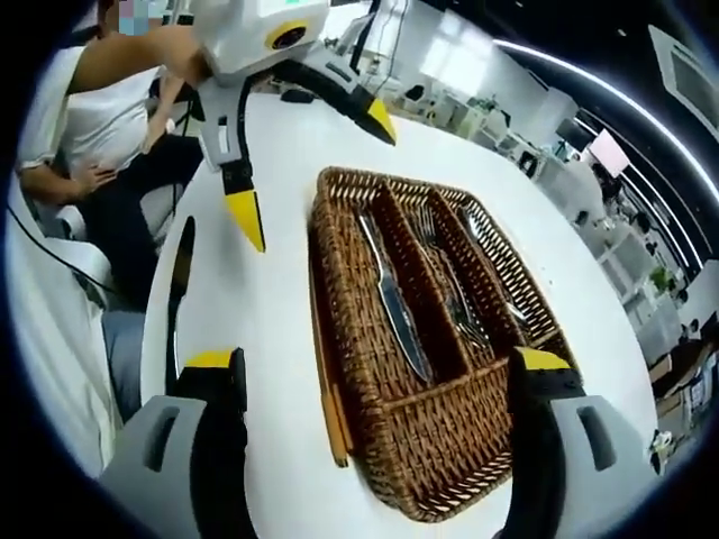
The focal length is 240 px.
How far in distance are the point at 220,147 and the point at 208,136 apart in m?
0.01

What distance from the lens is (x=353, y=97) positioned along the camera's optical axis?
16.8cm

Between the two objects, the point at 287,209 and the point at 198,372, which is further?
the point at 287,209

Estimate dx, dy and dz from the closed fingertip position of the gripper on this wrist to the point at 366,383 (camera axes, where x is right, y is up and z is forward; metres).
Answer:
(-0.013, -0.030, 0.013)

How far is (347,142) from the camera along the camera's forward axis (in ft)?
1.64

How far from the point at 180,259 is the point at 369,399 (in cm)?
22.1

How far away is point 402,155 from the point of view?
1.755 feet

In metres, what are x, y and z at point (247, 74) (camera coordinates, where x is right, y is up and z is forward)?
(-0.080, 0.118, 0.107)

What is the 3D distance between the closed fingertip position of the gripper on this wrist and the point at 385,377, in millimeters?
80

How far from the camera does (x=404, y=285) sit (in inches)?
9.92

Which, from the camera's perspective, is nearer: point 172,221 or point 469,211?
point 172,221

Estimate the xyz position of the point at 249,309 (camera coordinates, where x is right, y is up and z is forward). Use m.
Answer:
(-0.108, -0.049, 0.191)

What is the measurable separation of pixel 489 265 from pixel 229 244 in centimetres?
34.3

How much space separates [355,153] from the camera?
1.538 ft

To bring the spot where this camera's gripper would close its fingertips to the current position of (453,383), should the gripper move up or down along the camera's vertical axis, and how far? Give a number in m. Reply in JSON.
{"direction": "down", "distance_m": 0.046}

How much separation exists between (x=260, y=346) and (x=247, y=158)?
0.15 m

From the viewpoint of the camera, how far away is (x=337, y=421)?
0.15 metres

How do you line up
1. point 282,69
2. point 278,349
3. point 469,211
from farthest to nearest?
1. point 469,211
2. point 278,349
3. point 282,69

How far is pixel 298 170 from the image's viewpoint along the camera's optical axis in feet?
1.19

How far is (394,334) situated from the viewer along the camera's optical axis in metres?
0.22

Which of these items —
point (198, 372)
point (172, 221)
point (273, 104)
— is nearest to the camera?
point (198, 372)

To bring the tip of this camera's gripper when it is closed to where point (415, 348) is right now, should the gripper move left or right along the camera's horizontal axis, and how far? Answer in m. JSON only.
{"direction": "right", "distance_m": 0.032}

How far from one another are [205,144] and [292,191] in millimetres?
203

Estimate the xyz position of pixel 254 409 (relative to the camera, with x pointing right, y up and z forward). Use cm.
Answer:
(-8.8, -11.8, 13.6)

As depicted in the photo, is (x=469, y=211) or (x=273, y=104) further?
(x=273, y=104)

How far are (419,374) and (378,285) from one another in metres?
0.10

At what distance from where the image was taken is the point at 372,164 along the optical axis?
459mm
